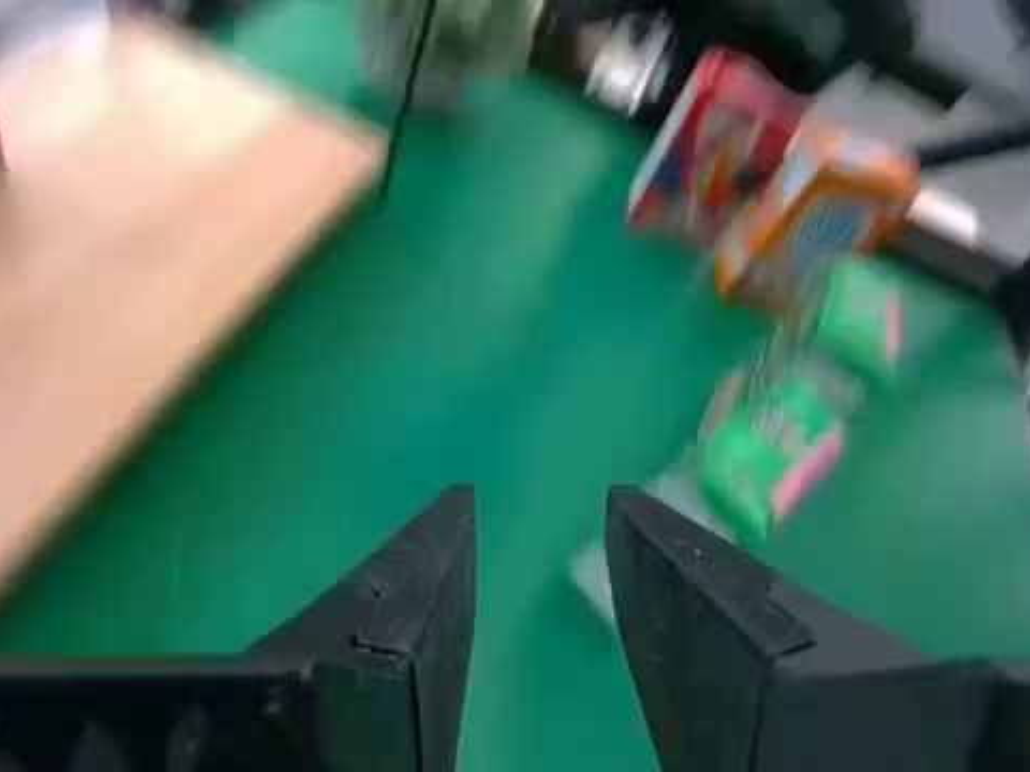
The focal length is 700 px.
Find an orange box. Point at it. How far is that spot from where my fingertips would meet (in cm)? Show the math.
Where the fingertips would meet: pixel (545, 514), depth ≈ 11.0 cm
Orange box: pixel (833, 202), depth ≈ 45.2 cm
Ahead = object depth − fingertip depth = 45.2 − 11.0 = 34.2 cm
Right of the fingertips ≈ 22.1 cm
Down from the fingertips ≈ -14.4 cm
Distance = √(ahead² + right² + down²) = √(34.2² + 22.1² + (-14.4)²) = 43.2 cm
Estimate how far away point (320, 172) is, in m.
0.396
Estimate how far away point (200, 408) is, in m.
0.332
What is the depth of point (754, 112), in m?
0.457
